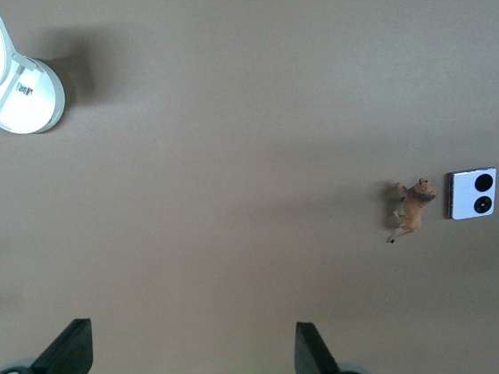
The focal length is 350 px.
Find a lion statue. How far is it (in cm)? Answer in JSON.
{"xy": [411, 208], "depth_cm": 57.0}
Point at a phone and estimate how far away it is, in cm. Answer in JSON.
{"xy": [471, 195], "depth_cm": 59.4}
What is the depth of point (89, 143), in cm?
58.0
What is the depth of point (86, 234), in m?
0.621
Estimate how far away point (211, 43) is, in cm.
54.4
